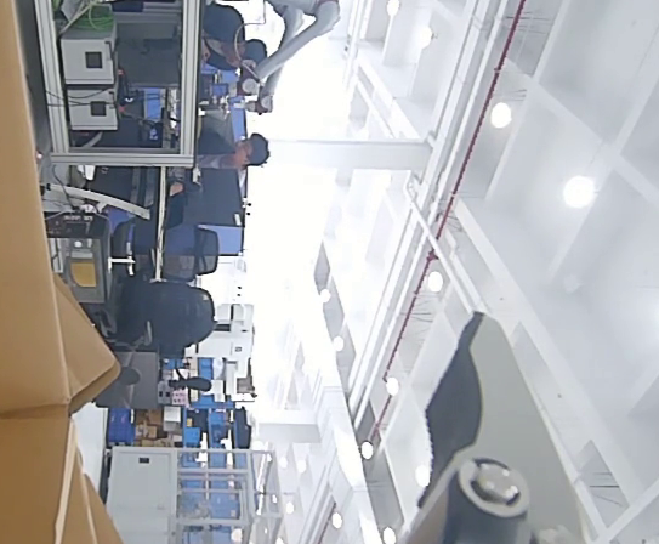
<question>From the camera's point of view, how much farther is the surface at x=107, y=448 than the surface at x=183, y=182? Roughly is fine.</question>
<answer>approx. 9 feet</answer>
<question>Would you say the surface at x=607, y=278 sits under 5.8 feet away from the camera?</question>
<answer>no</answer>
<question>Please tell me the depth of the surface at x=130, y=211 as seen from the camera. Roughly is fine.</question>
<answer>approx. 11 feet</answer>
<question>Which would the camera see as farther away: the surface at x=533, y=169 or the surface at x=316, y=426?</question>
<answer>the surface at x=316, y=426</answer>
<question>Tell me how far it is between the surface at x=607, y=278 and the surface at x=533, y=169. Roughly is fine.</question>
<answer>approx. 3 feet</answer>
<question>I'd like the distance from the camera to the surface at x=265, y=440. Roughly is fine.</question>
<answer>approx. 18 feet</answer>
